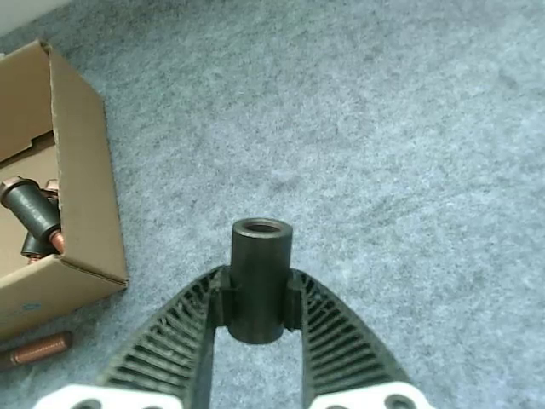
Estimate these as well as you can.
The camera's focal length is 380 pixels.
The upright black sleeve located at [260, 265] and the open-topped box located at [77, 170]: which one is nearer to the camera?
upright black sleeve
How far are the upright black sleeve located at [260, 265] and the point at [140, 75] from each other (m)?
0.219
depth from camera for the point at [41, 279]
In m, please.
0.172
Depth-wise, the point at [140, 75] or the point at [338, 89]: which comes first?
point at [338, 89]
